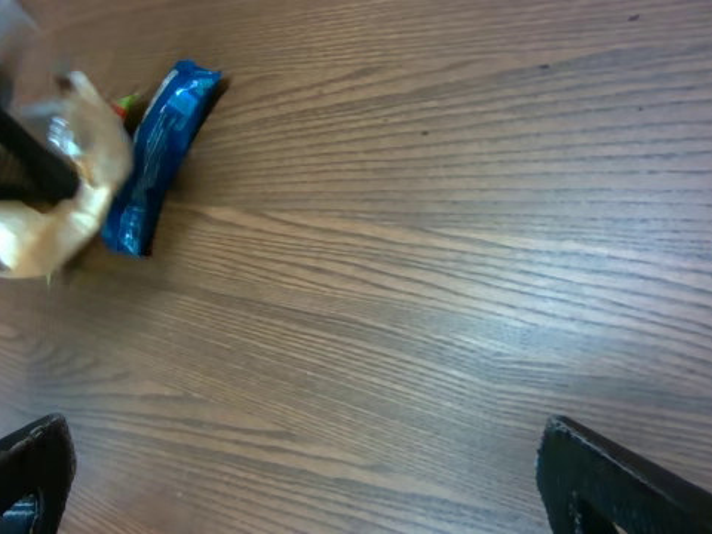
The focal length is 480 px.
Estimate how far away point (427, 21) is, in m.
0.352
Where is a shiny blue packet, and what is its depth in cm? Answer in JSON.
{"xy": [174, 117], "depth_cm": 42.8}
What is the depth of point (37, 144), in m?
0.327
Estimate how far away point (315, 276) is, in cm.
36.9
